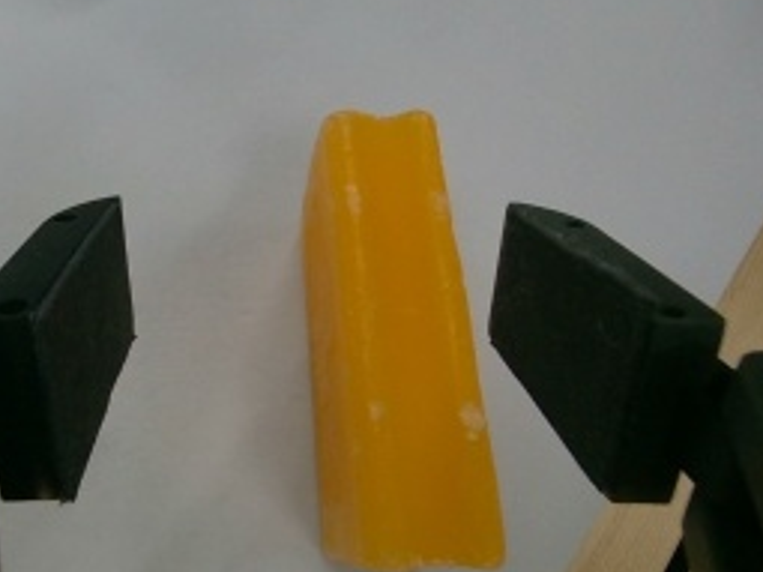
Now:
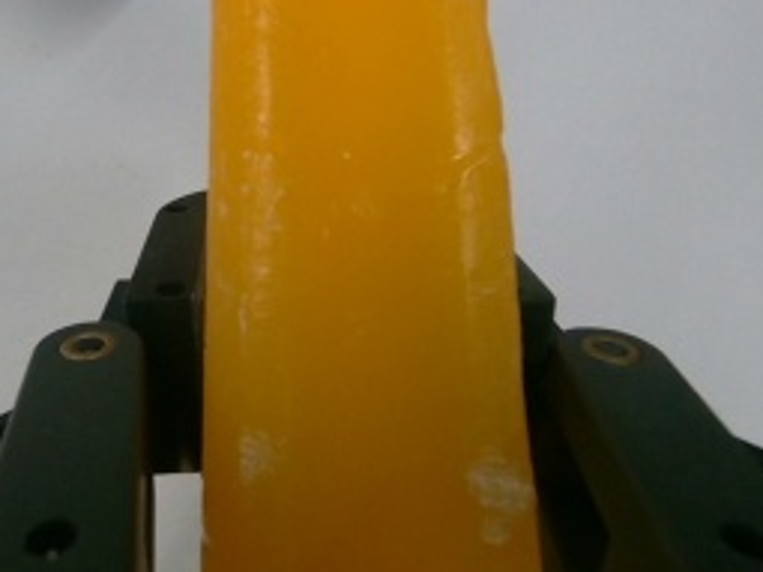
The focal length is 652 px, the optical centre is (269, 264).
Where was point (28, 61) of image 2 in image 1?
[53, 14]
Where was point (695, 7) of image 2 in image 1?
[577, 8]
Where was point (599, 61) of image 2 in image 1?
[498, 39]
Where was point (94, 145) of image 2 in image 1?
[95, 71]
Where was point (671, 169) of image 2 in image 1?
[556, 117]
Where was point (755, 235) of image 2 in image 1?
[626, 169]
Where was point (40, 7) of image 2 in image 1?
out of view
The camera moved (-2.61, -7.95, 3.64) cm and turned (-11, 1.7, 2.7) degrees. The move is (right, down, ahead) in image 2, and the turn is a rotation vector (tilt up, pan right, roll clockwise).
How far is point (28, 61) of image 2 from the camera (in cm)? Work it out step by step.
Same point in image 1: (53, 14)
Lens distortion: small
Corrected for the turn = (53, 14) rotated by (11, -1.7, -2.7) degrees = (-8, -134)
Parallax in y = -134 − 61 = -195 px
Pixels from centre = -134 − 264 = -398 px
Depth = (focal length × move down − pixels from centre × move ahead) ÷ parallax = (652 × (-7.95) − (-398) × 3.64) ÷ (-195) = (-5183.4 − (-1448.72)) ÷ (-195) = -3734.68 ÷ (-195) = 19.2 cm
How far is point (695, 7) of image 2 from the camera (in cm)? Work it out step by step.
Same point in image 1: (577, 8)
Lens distortion: small
Corrected for the turn = (577, 8) rotated by (11, -1.7, -2.7) degrees = (568, -161)
Parallax in y = -161 − 7 = -168 px
Pixels from centre = -161 − 264 = -425 px
Depth = (focal length × move down − pixels from centre × move ahead) ÷ parallax = (652 × (-7.95) − (-425) × 3.64) ÷ (-168) = (-5183.4 − (-1547)) ÷ (-168) = -3636.4 ÷ (-168) = 21.6 cm
